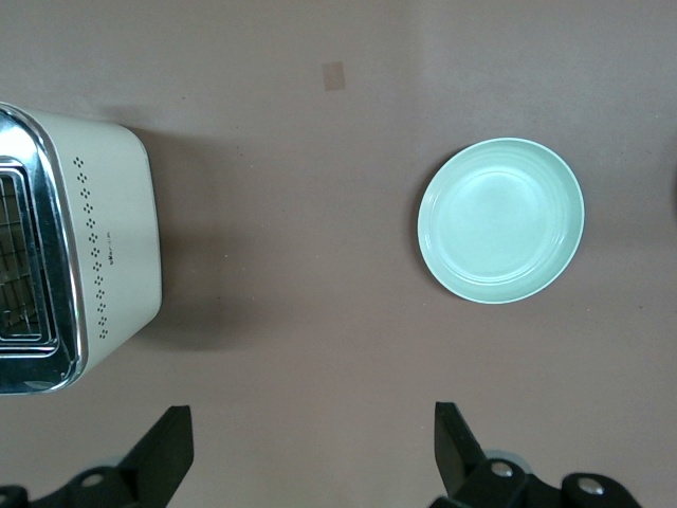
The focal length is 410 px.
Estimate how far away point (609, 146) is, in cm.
48.8
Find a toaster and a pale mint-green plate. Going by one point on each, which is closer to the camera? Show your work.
Toaster: at (80, 286), depth ≈ 35.0 cm
Pale mint-green plate: at (501, 214), depth ≈ 50.0 cm
Compare the depths: 35.0 < 50.0
Closer to the camera: toaster
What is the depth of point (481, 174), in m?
0.487
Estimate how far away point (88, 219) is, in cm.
35.7
